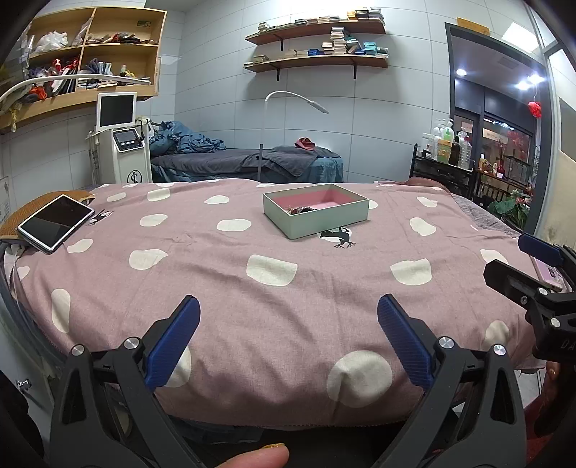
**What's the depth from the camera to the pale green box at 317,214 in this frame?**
around 41.6 centimeters

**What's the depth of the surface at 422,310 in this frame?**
around 21.1 centimeters

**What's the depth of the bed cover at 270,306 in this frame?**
around 23.9 centimeters

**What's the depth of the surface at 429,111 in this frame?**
around 115.3 centimeters

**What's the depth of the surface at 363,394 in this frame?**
around 15.6 centimeters

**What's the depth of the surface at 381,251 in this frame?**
around 35.0 centimeters

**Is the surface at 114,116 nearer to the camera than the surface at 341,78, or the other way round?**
the surface at 114,116

